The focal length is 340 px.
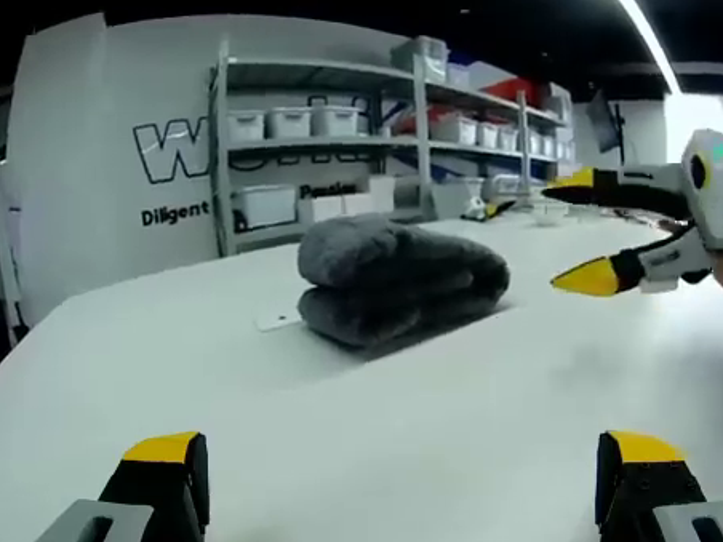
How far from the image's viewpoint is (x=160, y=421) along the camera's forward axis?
0.20 meters

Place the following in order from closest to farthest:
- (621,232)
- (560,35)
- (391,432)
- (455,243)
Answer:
(391,432)
(455,243)
(621,232)
(560,35)

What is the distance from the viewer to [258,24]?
7.392ft

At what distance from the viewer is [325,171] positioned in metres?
2.81

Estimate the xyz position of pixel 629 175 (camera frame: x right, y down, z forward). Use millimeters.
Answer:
(210, -81, 200)

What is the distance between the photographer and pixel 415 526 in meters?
0.12

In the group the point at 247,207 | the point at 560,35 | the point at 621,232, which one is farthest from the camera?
the point at 560,35

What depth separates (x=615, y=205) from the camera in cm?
21.4

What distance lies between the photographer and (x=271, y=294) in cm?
49.9

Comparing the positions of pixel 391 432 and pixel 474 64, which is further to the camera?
pixel 474 64

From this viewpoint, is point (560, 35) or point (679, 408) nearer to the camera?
point (679, 408)

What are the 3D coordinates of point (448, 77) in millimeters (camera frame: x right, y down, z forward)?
(737, -1770, 2648)

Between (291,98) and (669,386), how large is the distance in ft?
9.66

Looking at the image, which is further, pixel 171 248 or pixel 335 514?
pixel 171 248

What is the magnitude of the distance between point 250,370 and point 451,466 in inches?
7.52

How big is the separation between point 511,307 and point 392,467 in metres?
0.26

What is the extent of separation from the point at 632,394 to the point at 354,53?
337.4 cm

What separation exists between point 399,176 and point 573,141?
3.30 m

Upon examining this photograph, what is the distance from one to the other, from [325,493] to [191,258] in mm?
2522

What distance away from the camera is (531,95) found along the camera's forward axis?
13.366ft

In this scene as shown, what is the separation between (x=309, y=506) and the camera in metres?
0.13

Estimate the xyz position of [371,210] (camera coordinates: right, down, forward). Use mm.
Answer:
(75, -465, 2575)

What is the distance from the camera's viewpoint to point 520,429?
0.541 feet
